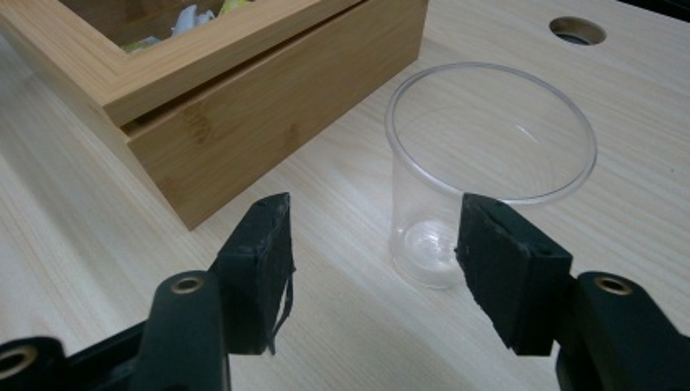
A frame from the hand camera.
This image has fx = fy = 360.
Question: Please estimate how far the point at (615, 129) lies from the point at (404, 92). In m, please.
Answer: 0.210 metres

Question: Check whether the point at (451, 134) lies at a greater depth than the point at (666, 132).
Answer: no

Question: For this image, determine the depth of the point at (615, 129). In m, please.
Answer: 0.253 metres

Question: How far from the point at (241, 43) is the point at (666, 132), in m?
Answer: 0.291 metres

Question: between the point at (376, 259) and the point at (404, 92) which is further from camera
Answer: the point at (376, 259)

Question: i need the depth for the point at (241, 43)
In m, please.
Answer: 0.159 metres

